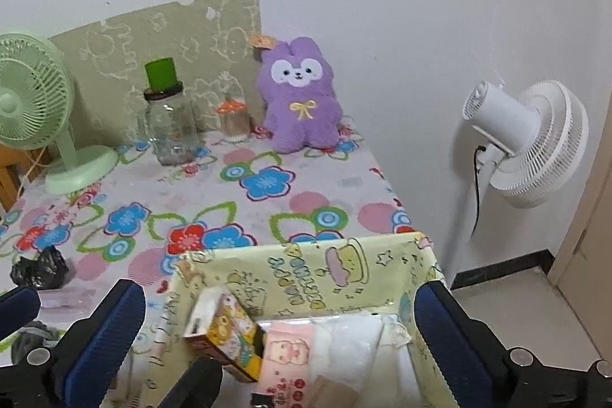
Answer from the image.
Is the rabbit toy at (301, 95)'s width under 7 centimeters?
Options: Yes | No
No
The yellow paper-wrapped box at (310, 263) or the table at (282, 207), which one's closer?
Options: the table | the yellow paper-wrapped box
the yellow paper-wrapped box
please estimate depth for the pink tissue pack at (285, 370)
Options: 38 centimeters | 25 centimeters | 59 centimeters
25 centimeters
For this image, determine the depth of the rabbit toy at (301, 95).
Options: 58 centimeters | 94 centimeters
58 centimeters
